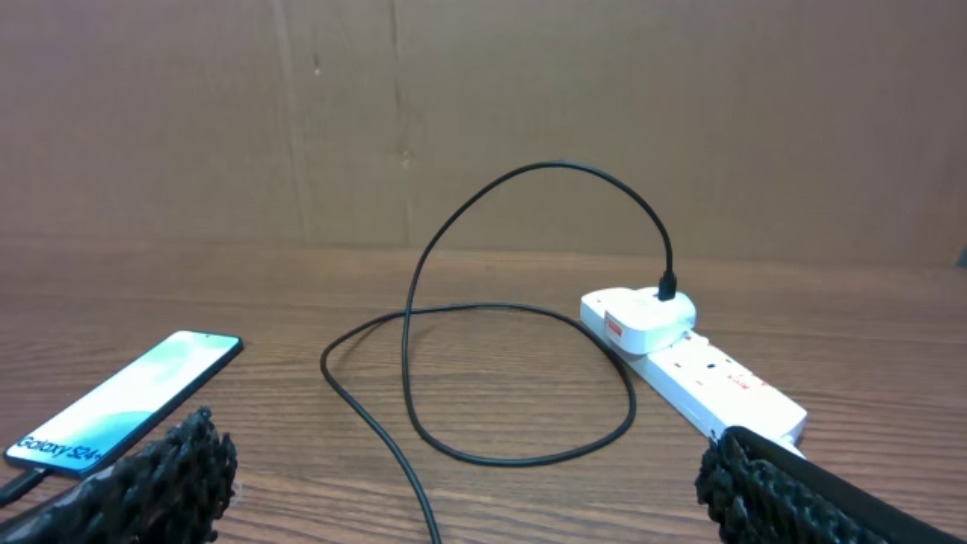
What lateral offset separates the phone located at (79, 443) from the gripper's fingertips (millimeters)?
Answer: left: 277
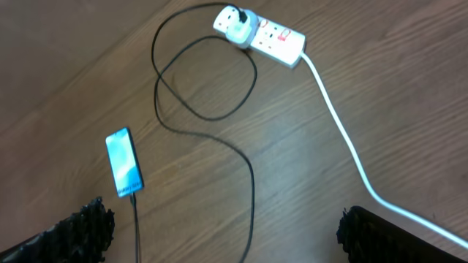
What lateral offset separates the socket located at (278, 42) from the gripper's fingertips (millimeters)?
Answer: right: 91
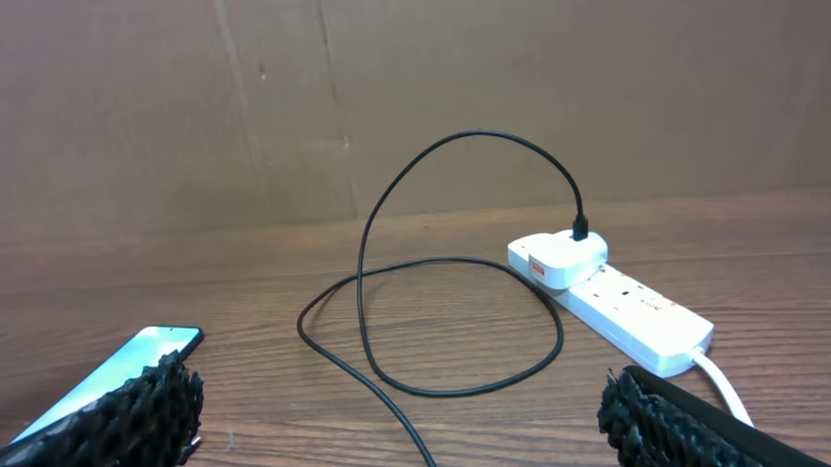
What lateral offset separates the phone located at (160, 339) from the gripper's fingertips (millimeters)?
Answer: left: 254
